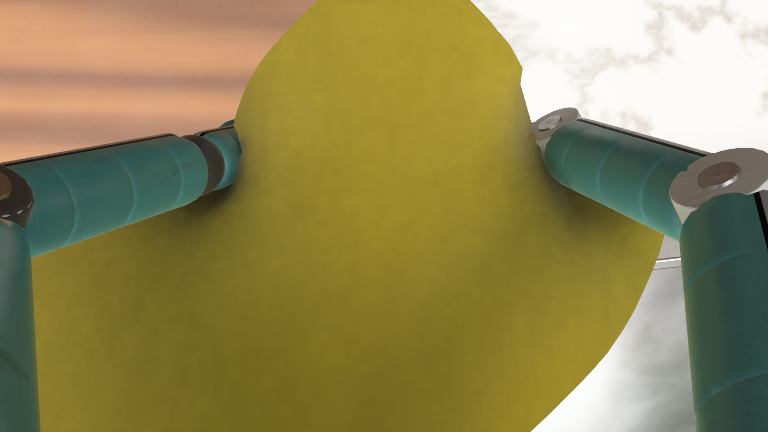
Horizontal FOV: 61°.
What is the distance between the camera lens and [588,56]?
0.36 meters

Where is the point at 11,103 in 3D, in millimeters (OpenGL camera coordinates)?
(-199, 60, -345)

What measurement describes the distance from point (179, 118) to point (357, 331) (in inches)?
10.67

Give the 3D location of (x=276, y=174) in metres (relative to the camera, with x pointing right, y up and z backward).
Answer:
(-0.021, 0.008, -0.128)

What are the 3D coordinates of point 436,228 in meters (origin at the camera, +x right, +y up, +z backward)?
(0.010, -0.002, -0.120)

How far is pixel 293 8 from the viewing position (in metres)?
0.33

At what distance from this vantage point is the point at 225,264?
0.411 ft

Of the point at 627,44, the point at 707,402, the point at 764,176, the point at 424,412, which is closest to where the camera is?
the point at 707,402

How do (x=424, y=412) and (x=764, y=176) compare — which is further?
(x=424, y=412)

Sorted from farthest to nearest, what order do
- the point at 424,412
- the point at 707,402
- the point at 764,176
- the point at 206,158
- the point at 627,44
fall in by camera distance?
the point at 627,44 → the point at 206,158 → the point at 424,412 → the point at 764,176 → the point at 707,402

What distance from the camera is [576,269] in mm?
123

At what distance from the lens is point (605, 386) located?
47.3 cm

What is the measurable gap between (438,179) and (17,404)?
7.9 centimetres

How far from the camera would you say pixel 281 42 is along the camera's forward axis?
13.4 centimetres

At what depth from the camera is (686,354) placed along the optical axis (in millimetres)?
461

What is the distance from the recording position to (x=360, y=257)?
0.12 meters

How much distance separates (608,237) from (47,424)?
0.11 metres

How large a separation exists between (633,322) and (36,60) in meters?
0.40

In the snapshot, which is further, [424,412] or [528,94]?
[528,94]

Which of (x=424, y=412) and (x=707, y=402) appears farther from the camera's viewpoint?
(x=424, y=412)

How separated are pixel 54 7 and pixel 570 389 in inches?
12.47

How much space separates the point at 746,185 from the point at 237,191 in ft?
0.30

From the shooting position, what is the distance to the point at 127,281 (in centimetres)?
13.0
